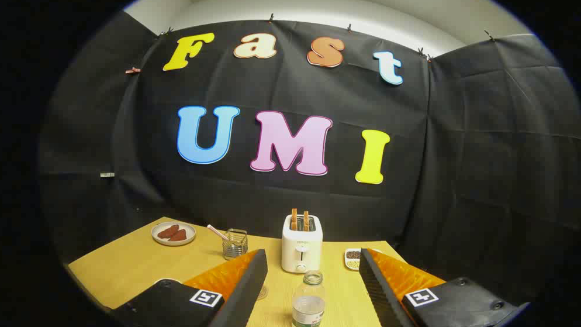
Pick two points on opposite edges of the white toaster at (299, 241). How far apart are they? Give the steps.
Actual span ≈ 11.5 cm
Opposite edges: (281, 240), (322, 243)
Span in the image = √((322 − 281)² + (243 − 240)²) = 41 px
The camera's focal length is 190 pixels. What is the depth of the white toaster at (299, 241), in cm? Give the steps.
Distance from the camera = focal length × actual span / span in the image = 190 × 11.5 / 41 = 53.3 cm
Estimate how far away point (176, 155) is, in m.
0.746
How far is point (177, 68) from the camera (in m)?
0.706
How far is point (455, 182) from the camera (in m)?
0.801
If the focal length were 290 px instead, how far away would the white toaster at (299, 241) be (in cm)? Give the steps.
Distance from the camera = focal length × actual span / span in the image = 290 × 11.5 / 41 = 81.3 cm
